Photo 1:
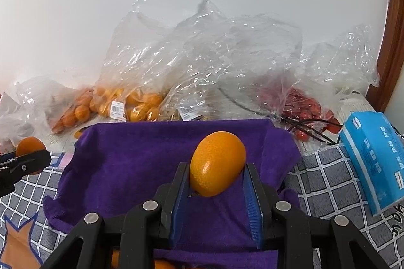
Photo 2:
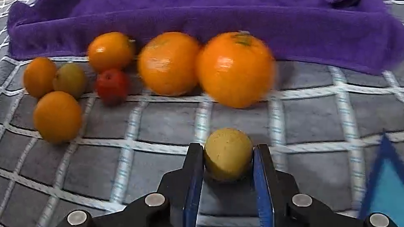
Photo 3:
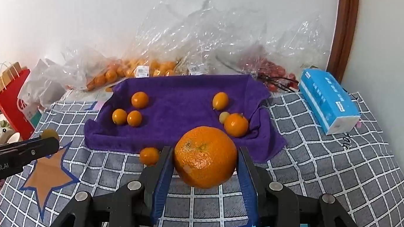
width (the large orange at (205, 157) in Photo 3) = 3.9 centimetres.
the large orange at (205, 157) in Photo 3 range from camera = 10.2 centimetres.
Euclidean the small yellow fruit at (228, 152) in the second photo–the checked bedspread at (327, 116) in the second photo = 6.5 centimetres.
